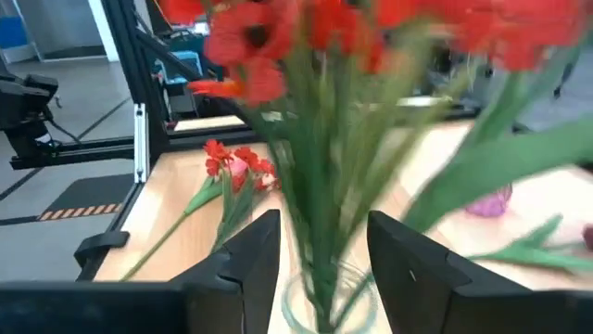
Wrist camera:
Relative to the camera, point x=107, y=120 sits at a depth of 3.01 m.
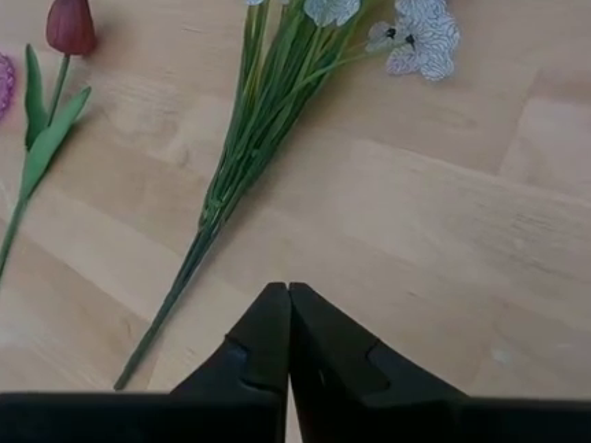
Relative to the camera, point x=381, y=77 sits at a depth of 0.21 m.
